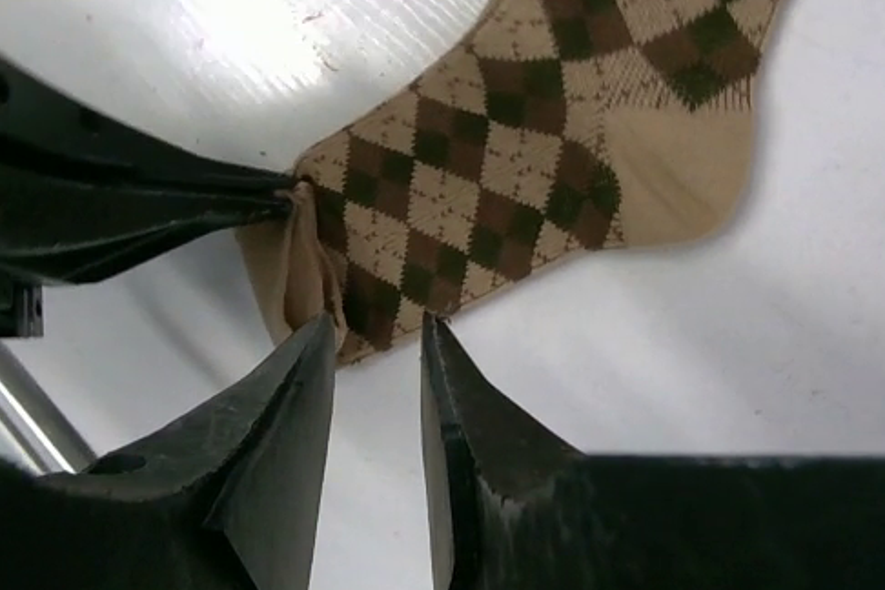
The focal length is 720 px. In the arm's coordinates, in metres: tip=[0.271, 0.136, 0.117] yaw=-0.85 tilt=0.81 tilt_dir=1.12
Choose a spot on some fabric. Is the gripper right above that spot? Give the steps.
Fabric: at (587, 121)
Where the gripper would land: (504, 259)
Gap right in the image ≈ 0.025 m
Gap up in the image ≈ 0.047 m
Image right, in the arm's axes = (cos(yaw), sin(yaw)) = (cos(-0.85), sin(-0.85)) = (0.660, -0.751)
Image up, in the arm's axes = (-sin(yaw), cos(yaw)) = (0.751, 0.660)
Move = gap right * image right + gap up * image up = 0.025 * (0.660, -0.751) + 0.047 * (0.751, 0.660) = (0.052, 0.012) m
Goal = tip + move = (0.271, 0.136) + (0.052, 0.012) = (0.323, 0.148) m
Length of the move = sqrt(0.052^2 + 0.012^2) = 0.053 m
Lined up (within 0.02 m)? 0.053 >= 0.02, so no
